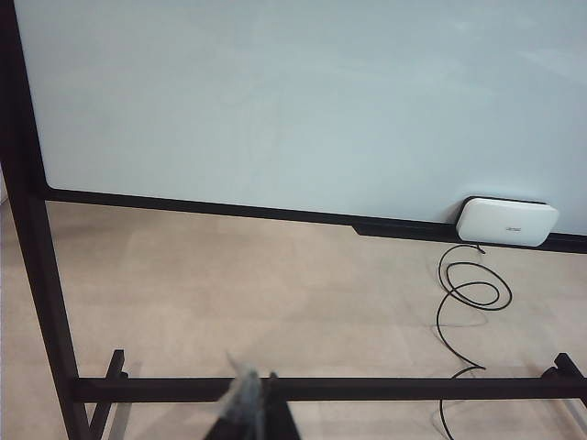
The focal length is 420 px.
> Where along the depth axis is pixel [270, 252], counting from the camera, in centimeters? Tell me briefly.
The camera is separated from pixel [270, 252] by 158.3 centimeters.
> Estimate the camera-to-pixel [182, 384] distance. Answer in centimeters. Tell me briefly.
Seen from the camera, pixel [182, 384] lies at a depth of 73.4 centimeters.
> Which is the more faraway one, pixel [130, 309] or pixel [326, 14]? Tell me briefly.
In this photo, of pixel [130, 309] and pixel [326, 14], the more distant one is pixel [130, 309].
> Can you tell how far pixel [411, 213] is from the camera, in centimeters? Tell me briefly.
Looking through the camera, pixel [411, 213] is about 56.0 centimeters away.
